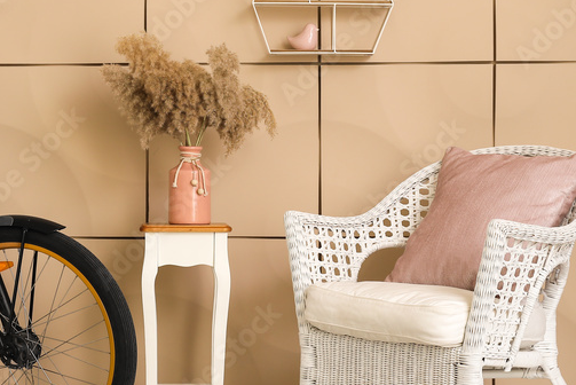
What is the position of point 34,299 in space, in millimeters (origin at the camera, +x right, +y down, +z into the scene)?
(-900, 381, 2886)

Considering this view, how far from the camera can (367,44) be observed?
9.63ft

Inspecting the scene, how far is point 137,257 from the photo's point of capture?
293 cm

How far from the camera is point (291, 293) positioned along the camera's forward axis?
9.61 ft

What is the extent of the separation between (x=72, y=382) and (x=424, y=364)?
1.35m

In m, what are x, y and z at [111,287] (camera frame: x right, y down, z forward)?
(-0.52, 0.28, 2.40)

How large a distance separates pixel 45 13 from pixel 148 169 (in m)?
0.66

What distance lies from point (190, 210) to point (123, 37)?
0.64m

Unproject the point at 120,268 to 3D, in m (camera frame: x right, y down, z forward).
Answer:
(-0.60, 0.27, 2.93)

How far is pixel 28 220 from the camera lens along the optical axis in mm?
2396

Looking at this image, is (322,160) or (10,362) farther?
(322,160)

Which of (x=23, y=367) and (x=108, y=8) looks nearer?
(x=23, y=367)

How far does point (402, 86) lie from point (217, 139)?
681mm

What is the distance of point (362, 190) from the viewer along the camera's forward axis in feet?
9.60

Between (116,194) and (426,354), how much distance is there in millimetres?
1306

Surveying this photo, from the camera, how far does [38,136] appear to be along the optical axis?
292 cm

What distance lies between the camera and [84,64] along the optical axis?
2921mm

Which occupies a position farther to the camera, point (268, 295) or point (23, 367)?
point (268, 295)

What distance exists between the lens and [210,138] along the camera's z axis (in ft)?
9.55

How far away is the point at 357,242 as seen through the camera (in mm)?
2682

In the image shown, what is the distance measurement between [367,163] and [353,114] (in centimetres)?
18
